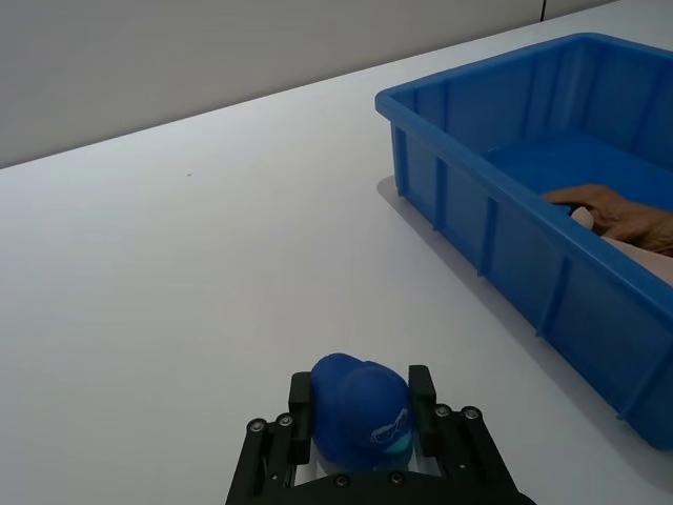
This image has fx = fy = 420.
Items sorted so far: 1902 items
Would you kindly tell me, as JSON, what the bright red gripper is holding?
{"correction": "The gripper is black, not bright red.", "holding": "a rounded blue object"}
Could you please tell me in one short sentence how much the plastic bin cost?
I'm sorry, but the photo can't show what the bin cost.
What distance is there between the spot at x=383, y=318 and the box seen at x=505, y=189?
About 9.1 centimeters apart.
Find the distance between the box seen at x=505, y=189 and the camera.
That's 16.5 centimeters.
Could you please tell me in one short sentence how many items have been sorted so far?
So far, 1902 items have been sorted.
In the actual world, the spot at x=147, y=211 is how far from the spot at x=606, y=120?
Estimated: 33.7 centimeters.
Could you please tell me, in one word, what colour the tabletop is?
White
